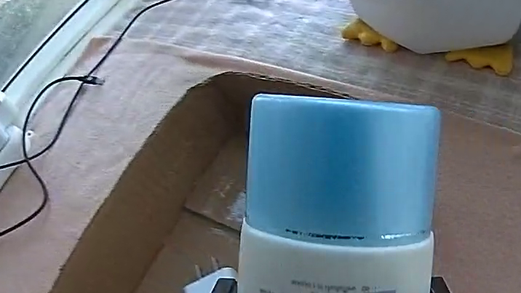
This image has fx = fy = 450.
- I'd like to know the width of the blue cap.
- 0.028 metres
- How far does the blue cap extend at its longest?
- 0.041 metres
- depth from camera for the blue cap
- 0.089 metres
